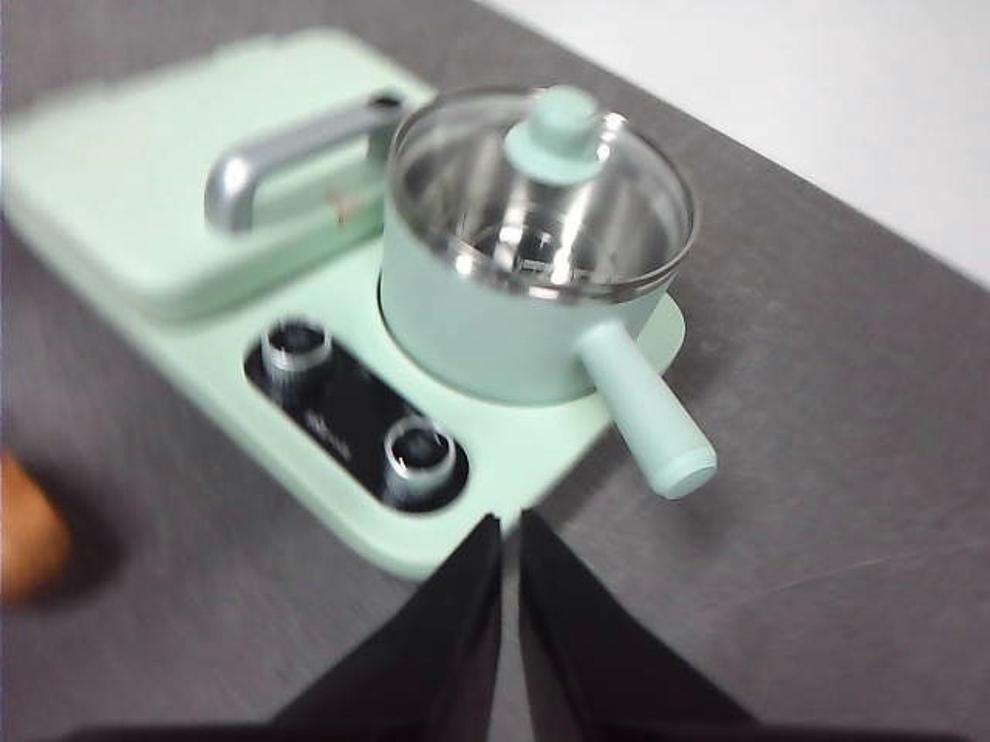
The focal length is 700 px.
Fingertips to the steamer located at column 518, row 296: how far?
7.7 in
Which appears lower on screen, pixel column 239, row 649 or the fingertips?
pixel column 239, row 649
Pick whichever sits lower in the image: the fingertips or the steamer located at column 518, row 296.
the fingertips
